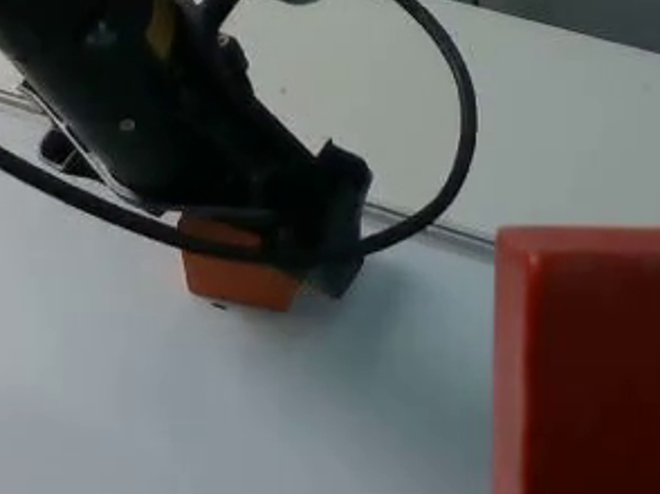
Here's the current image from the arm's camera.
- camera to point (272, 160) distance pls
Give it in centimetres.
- It's 50cm away.
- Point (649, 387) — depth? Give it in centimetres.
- Close to 10cm.
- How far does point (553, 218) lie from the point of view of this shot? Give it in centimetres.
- Roughly 68cm from the viewpoint.
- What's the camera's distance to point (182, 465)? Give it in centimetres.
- 60cm or so.
